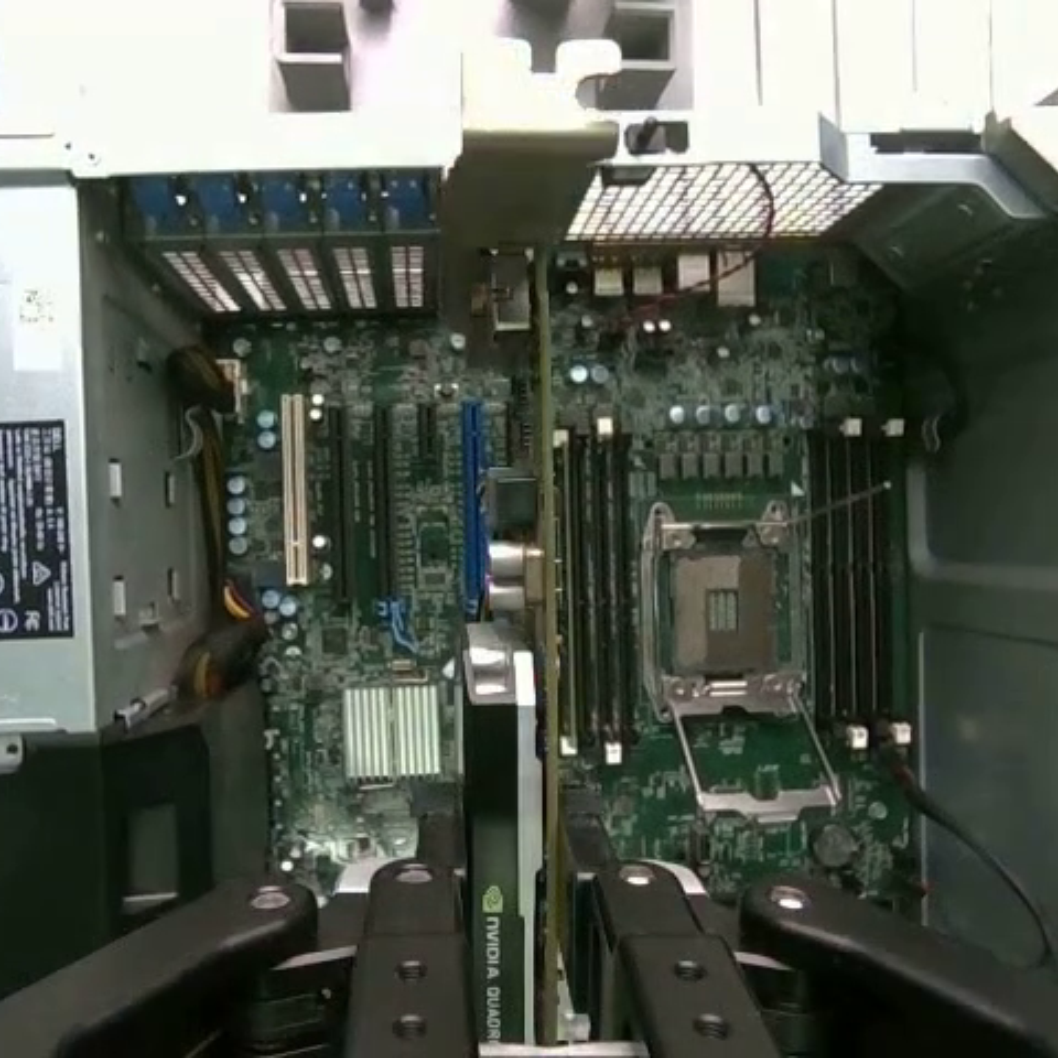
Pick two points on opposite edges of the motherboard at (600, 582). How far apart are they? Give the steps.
Real span ~ 30.2 cm
Opposite edges: (260, 594), (901, 572)
Apparent span = sqrt((901 - 260)**2 + (594 - 572)**2) = 641 px
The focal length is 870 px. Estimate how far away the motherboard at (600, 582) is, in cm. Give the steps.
Depth = focal length * real span / apparent span = 870 * 30.2 / 641 = 41.0 cm
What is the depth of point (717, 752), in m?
0.409
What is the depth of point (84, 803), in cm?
25.4
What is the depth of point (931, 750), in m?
0.402
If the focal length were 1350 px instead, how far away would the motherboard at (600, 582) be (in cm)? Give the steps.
Depth = focal length * real span / apparent span = 1350 * 30.2 / 641 = 63.6 cm
